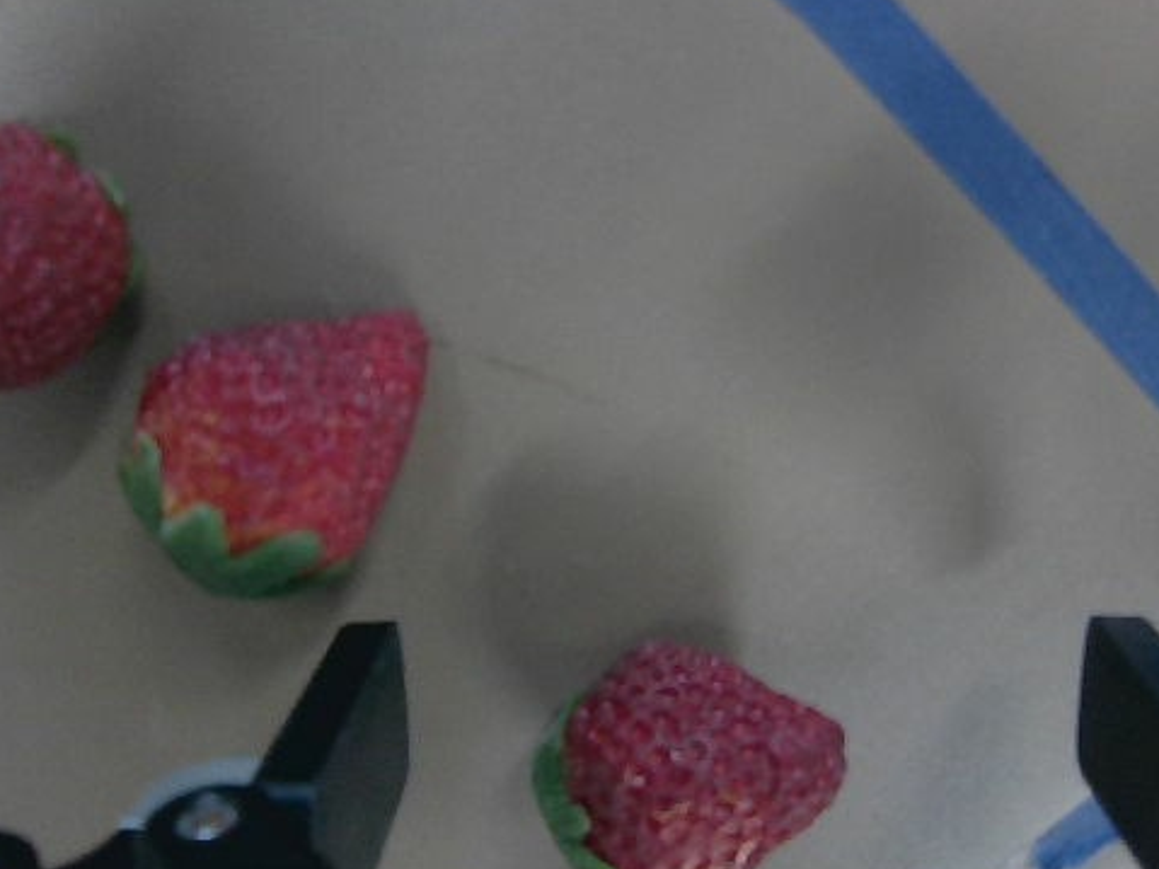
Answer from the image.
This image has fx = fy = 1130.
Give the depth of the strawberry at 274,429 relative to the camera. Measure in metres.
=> Its depth is about 0.120 metres.
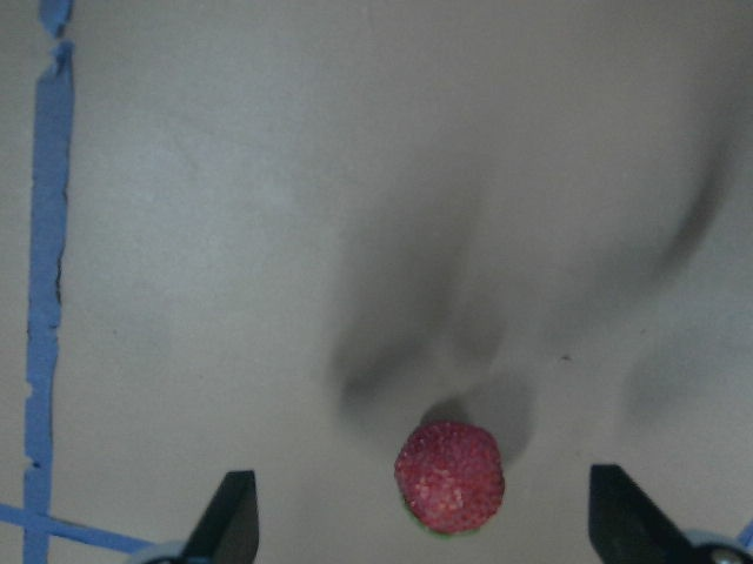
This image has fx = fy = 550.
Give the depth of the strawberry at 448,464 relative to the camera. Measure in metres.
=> Its depth is about 0.150 metres.
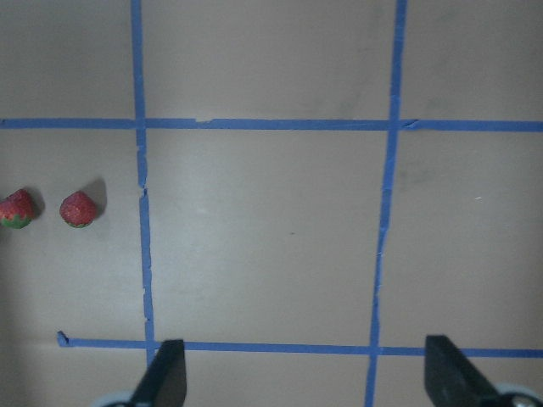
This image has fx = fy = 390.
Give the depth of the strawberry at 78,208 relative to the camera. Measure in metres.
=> Its depth is about 0.375 metres.
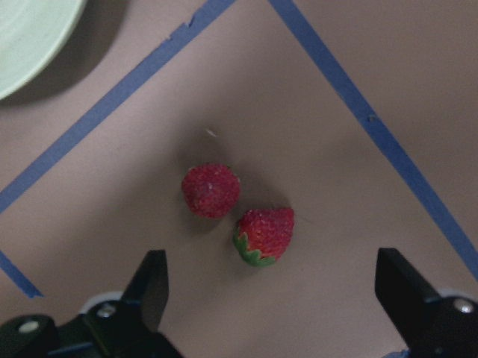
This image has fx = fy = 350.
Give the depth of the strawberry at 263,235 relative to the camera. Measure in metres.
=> Its depth is about 0.183 metres.
